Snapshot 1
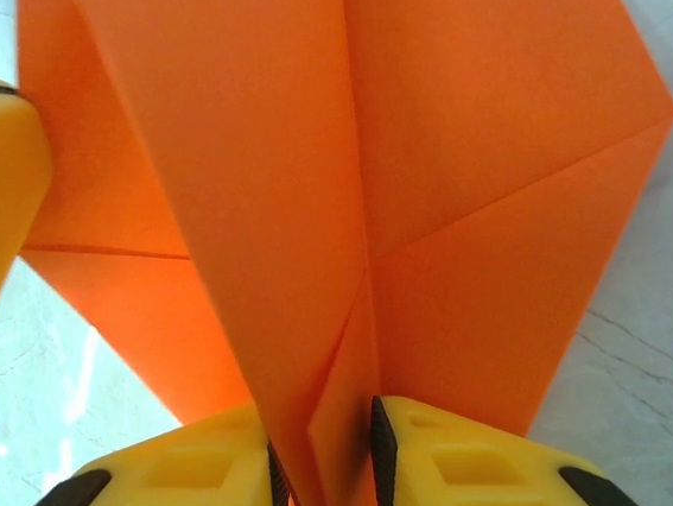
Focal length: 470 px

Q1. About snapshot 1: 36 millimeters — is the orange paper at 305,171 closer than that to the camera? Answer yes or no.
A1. No.

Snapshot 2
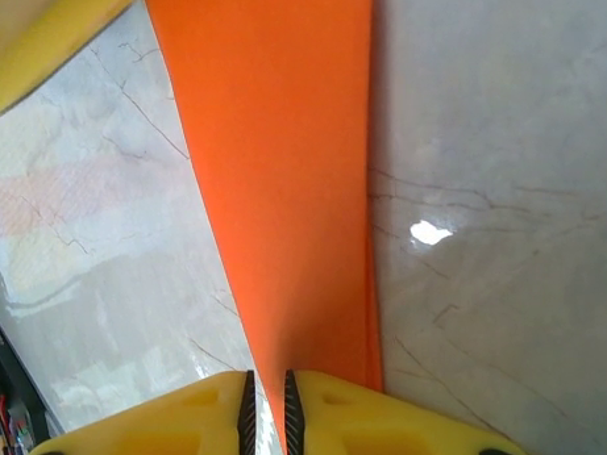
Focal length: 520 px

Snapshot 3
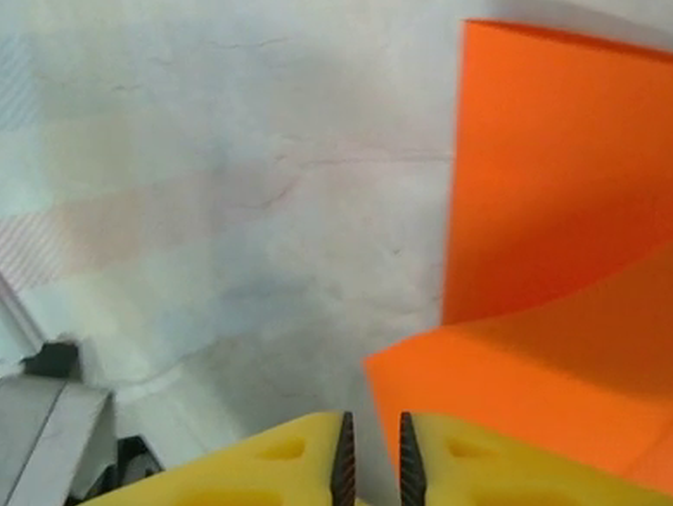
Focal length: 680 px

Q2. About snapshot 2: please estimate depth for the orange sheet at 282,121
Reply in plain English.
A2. Depth: 80 millimeters.

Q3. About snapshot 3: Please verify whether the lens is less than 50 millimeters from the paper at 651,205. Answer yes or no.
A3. No.

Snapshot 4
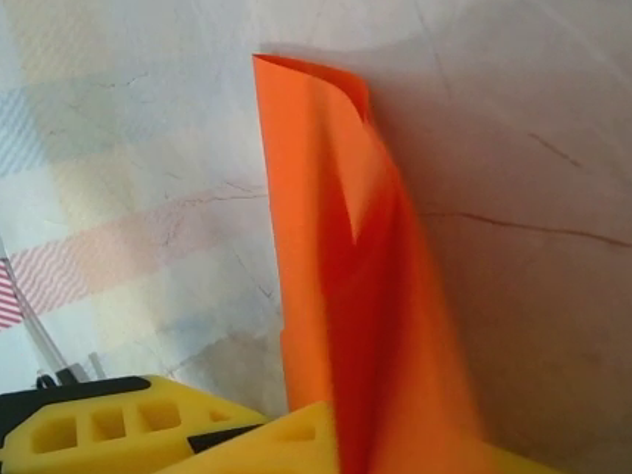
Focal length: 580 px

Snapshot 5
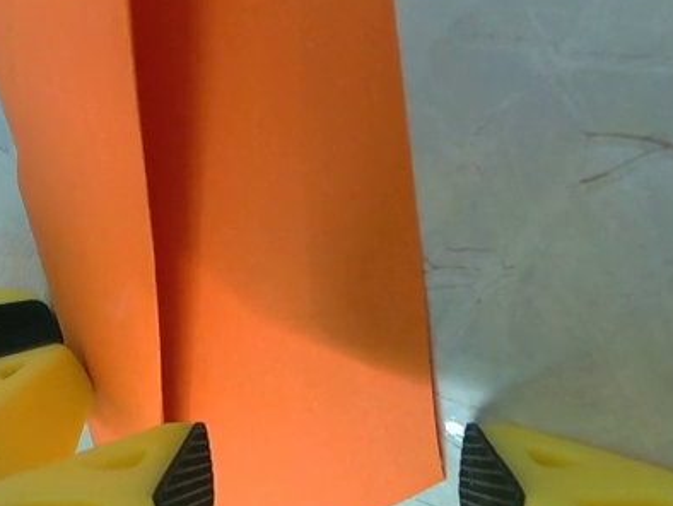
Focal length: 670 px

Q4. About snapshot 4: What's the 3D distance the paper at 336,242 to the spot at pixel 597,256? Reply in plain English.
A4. That's roughly 39 millimeters.

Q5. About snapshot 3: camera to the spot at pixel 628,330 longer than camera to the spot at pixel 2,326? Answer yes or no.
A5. No.

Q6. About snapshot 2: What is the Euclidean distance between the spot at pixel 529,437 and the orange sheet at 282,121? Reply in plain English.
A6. Just about 54 millimeters.

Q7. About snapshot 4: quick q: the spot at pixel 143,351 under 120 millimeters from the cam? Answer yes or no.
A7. No.

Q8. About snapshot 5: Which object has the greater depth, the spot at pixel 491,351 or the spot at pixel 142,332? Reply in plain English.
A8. The spot at pixel 142,332 is the farther one.

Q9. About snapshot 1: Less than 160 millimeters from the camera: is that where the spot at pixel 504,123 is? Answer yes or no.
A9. Yes.

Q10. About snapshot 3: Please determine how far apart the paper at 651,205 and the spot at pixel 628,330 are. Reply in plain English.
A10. 24 millimeters or so.

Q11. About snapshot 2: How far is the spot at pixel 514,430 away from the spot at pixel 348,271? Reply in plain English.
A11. Best guess: 29 millimeters.

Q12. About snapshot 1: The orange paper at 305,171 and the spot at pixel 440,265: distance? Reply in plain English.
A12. My estimate is 30 millimeters.

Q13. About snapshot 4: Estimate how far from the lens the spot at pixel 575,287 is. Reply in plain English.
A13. Its depth is about 64 millimeters.

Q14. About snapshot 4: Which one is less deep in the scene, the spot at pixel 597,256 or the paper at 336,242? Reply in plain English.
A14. I'd say the spot at pixel 597,256.

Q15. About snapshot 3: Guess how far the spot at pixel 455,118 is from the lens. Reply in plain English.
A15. Approximately 137 millimeters.

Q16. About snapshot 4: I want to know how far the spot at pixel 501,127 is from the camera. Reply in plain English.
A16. 65 millimeters from the camera.

